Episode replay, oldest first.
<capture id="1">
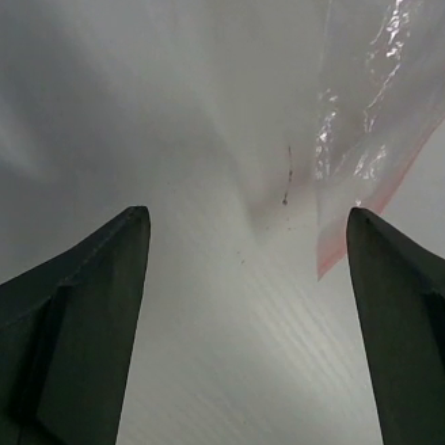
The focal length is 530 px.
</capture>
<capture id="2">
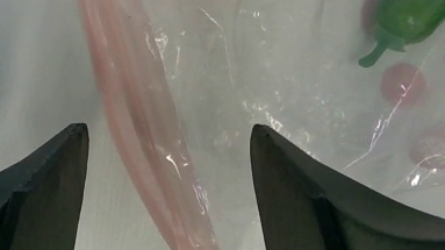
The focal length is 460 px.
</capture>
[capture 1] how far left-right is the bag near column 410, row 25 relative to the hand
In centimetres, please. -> Right by 7.3 centimeters
